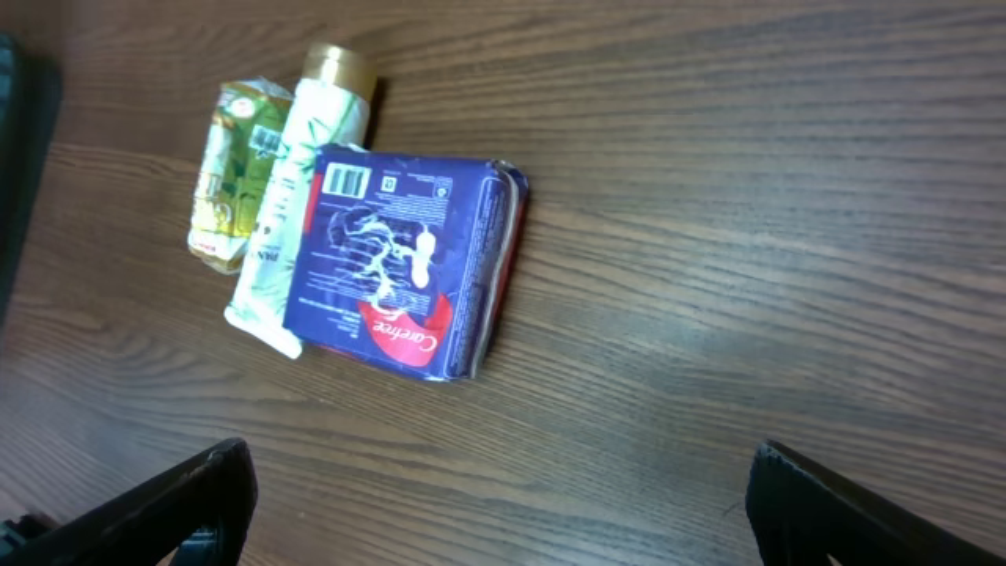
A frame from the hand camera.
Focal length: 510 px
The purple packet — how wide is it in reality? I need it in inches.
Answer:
5 inches
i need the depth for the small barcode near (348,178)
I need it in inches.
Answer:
12 inches
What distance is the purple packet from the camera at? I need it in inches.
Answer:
11 inches
